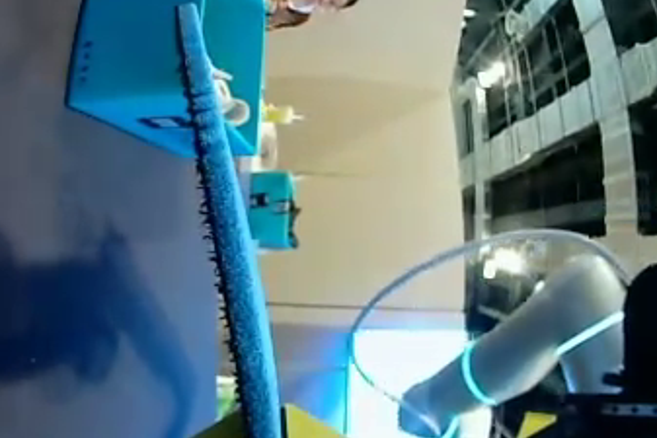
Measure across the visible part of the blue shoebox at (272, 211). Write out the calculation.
Physical size ≈ 32.9 cm
Opposite edges: (272, 172), (272, 248)
Size in pixels = 248 − 172 = 76 px
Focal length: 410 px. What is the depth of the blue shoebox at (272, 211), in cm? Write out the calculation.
Distance from the camera = focal length × physical size / size in pixels = 410 × 32.9 / 76 = 177.5 cm
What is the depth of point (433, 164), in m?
2.426
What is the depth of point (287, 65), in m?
2.610
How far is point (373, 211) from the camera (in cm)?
241.1
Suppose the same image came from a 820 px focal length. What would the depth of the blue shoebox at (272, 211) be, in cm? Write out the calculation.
Distance from the camera = focal length × physical size / size in pixels = 820 × 32.9 / 76 = 355.0 cm
